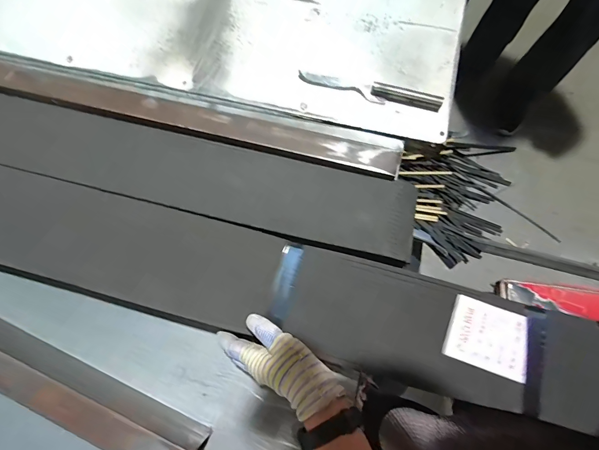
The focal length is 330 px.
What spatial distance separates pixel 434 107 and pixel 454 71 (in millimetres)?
91

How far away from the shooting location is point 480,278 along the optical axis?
1.306 meters

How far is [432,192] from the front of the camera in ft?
4.341

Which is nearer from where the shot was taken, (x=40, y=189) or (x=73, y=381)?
(x=73, y=381)

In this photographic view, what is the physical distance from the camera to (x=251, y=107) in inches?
22.48

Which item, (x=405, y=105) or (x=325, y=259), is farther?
(x=405, y=105)

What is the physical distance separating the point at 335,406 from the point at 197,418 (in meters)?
0.221

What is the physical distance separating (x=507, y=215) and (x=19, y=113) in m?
1.592

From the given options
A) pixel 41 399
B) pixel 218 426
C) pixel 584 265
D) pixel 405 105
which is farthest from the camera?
pixel 584 265

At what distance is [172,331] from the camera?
1.579 feet

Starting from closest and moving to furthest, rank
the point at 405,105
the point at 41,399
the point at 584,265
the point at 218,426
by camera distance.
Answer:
the point at 41,399 < the point at 218,426 < the point at 405,105 < the point at 584,265

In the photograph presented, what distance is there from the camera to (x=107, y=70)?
1.969ft

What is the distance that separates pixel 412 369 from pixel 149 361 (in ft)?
1.169

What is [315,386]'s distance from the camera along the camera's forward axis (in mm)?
330

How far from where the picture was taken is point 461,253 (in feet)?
4.316

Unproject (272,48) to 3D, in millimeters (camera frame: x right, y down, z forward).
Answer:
(-46, -310, 586)

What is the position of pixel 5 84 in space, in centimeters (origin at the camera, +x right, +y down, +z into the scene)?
(-44.6, -21.2, 51.3)

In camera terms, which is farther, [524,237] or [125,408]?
[524,237]

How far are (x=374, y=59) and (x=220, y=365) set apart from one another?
56.3 centimetres

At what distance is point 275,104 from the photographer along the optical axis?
56.9 centimetres

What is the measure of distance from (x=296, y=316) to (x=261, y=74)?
0.414m

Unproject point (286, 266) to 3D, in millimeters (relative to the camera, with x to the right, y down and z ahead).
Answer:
(-17, 53, 426)

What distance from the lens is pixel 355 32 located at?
60.6 cm
